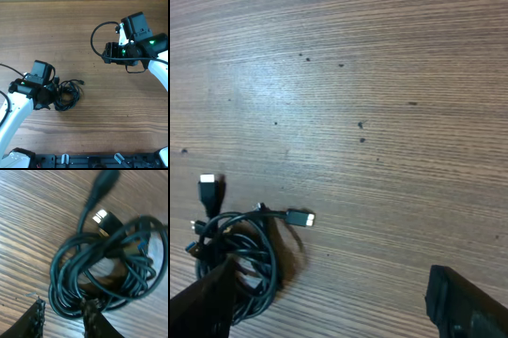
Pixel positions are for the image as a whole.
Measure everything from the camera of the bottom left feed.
Query: Shift needed to aim at the silver-tipped plug near column 102, row 215, excluding any forward motion? Use mm. A rough figure will do.
Result: 39 mm to the right; 38 mm up.
Query: By how much should the gripper move forward to bring its tips level with the silver-tipped plug near column 102, row 215? Use mm. A rough figure will do.
Result: Approximately 94 mm.
